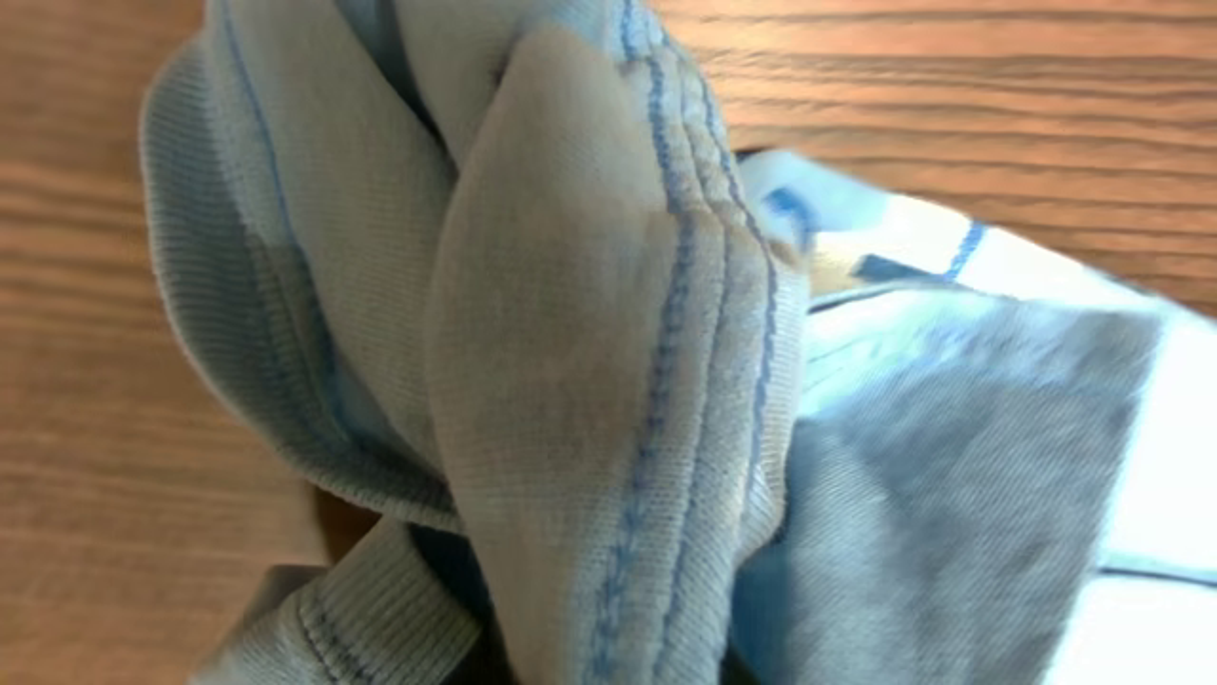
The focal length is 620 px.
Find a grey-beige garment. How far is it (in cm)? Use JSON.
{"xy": [483, 292], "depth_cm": 9.3}
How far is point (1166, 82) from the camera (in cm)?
15.2
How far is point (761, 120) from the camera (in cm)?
14.4
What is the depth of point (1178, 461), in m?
0.19
